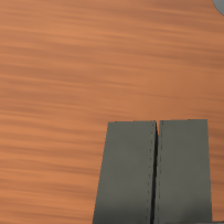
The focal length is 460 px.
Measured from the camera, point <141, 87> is 228 mm away.
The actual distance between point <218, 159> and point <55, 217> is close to 99 mm.
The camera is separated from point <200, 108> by 227 mm.
